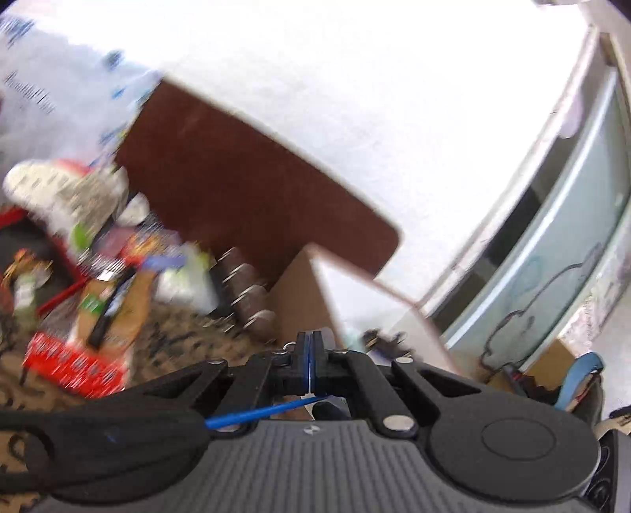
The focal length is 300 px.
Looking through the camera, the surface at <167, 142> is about 35.6 centimetres away.
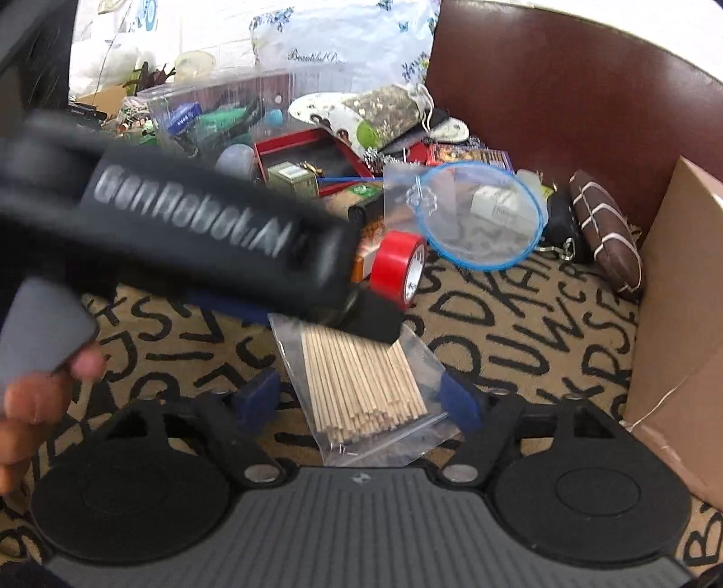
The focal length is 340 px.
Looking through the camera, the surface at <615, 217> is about 22.0 centimetres away.
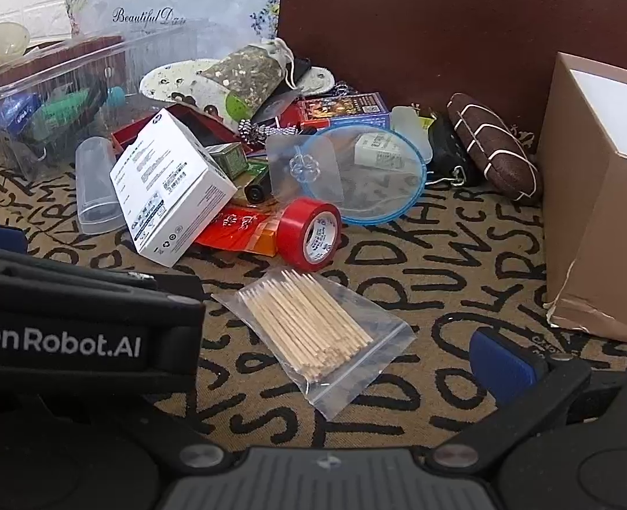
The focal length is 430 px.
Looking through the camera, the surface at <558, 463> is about 5.1 centimetres away.
